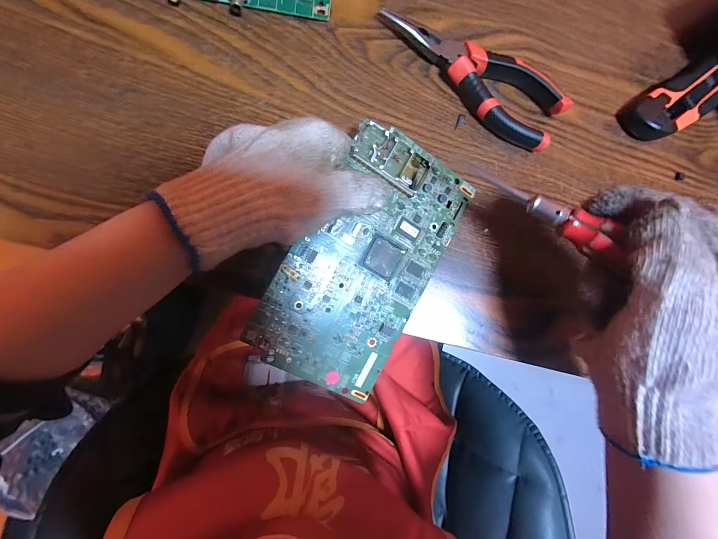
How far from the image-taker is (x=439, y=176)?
0.240 metres

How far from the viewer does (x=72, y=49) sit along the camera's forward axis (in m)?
0.218

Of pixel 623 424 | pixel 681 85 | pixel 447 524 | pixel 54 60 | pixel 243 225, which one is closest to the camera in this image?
pixel 243 225

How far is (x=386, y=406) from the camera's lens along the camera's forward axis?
1.220 ft

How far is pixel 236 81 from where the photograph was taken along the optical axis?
0.759ft

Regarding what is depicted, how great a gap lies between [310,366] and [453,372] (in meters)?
0.428

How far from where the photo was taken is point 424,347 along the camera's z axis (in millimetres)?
440

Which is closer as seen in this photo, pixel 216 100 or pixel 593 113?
pixel 216 100

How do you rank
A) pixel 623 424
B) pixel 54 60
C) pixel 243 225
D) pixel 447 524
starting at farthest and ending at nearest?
1. pixel 447 524
2. pixel 54 60
3. pixel 623 424
4. pixel 243 225

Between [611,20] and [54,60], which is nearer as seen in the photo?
[54,60]

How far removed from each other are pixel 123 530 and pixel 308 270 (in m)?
0.184

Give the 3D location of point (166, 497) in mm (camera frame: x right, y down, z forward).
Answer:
(-127, 150, 208)

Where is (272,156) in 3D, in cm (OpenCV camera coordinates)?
(-4.5, -5.9, 16.4)

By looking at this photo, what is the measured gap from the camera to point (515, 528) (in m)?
0.439

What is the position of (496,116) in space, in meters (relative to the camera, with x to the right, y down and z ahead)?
(0.105, -0.117, 0.240)

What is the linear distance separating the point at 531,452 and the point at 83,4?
67.8 centimetres

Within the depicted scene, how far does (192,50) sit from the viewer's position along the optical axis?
0.226m

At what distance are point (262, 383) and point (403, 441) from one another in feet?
0.611

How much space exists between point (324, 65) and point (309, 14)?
0.038 m

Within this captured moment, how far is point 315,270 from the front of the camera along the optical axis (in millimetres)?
218

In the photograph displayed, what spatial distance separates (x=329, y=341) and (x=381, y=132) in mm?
152

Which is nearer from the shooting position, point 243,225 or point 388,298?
point 243,225

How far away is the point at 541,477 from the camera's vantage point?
0.442 m
